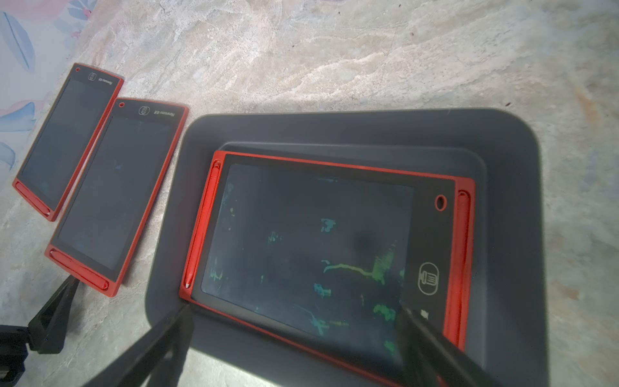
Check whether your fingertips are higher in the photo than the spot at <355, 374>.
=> Yes.
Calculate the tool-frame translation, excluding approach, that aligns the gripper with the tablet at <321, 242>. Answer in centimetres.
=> Shift 2.0 centimetres to the right and 2.5 centimetres down.
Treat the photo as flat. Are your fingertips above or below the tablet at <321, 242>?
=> The fingertips appear below the tablet at <321, 242> in the photo.
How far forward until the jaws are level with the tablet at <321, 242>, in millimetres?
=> Roughly 80 millimetres.
